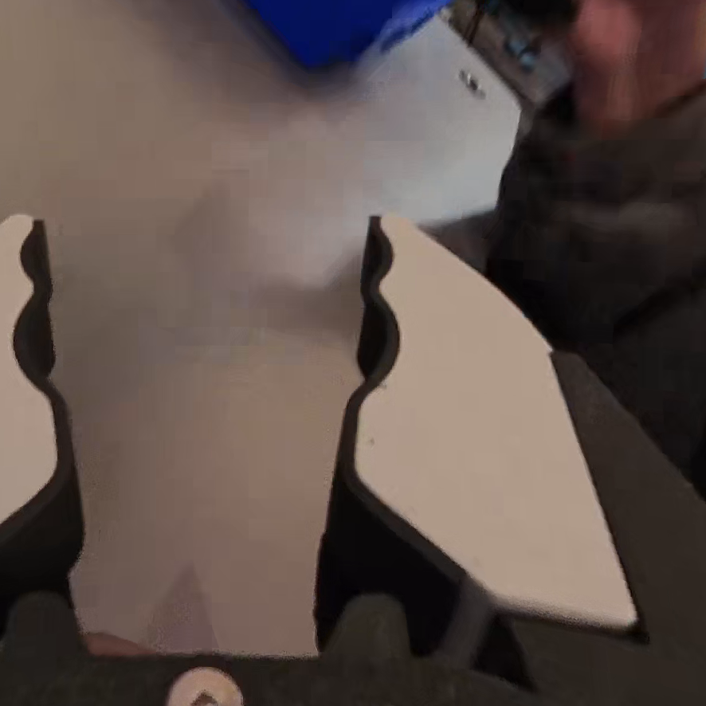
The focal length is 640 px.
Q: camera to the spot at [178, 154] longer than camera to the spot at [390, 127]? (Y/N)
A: N
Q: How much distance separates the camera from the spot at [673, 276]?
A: 38.2cm
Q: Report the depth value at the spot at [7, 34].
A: 22.8cm
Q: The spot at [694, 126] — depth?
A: 31.1cm
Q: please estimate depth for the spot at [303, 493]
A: 24.6cm
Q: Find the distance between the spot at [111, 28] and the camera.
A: 27.7cm
